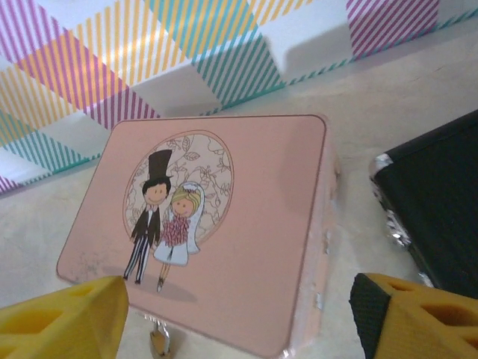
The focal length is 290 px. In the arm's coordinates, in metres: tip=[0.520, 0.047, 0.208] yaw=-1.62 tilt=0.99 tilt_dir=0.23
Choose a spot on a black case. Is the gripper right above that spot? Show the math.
Black case: pixel (441, 202)
Spot straight below the gripper: (328, 314)
Gap right in the picture ≈ 0.090 m
Gap up in the picture ≈ 0.061 m
Picture right, in the arm's axes = (cos(yaw), sin(yaw)) = (cos(-1.62), sin(-1.62)) = (-0.049, -0.999)
Picture up, in the arm's axes = (-sin(yaw), cos(yaw)) = (0.999, -0.049)
Move = gap right × picture right + gap up × picture up = 0.090 × (-0.049, -0.999) + 0.061 × (0.999, -0.049) = (0.057, -0.093) m
Goal = tip + move = (0.520, 0.047) + (0.057, -0.093) = (0.577, -0.046) m
Length of the move = √(0.057² + (-0.093)²) = 0.109 m
Lined up (within 0.02 m)? 0.109 ≥ 0.02, so no
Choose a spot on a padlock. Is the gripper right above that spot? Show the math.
Padlock: pixel (159, 342)
Spot straight below the gripper: (328, 314)
Gap right in the picture ≈ -0.162 m
Gap up in the picture ≈ -0.021 m
Picture right, in the arm's axes = (cos(yaw), sin(yaw)) = (cos(-1.62), sin(-1.62)) = (-0.049, -0.999)
Picture up, in the arm's axes = (-sin(yaw), cos(yaw)) = (0.999, -0.049)
Move = gap right × picture right + gap up × picture up = -0.162 × (-0.049, -0.999) + (-0.021) × (0.999, -0.049) = (-0.013, 0.163) m
Goal = tip + move = (0.520, 0.047) + (-0.013, 0.163) = (0.507, 0.210) m
Length of the move = √((-0.013)² + 0.163²) = 0.164 m
Lined up (within 0.02 m)? 0.164 ≥ 0.02, so no
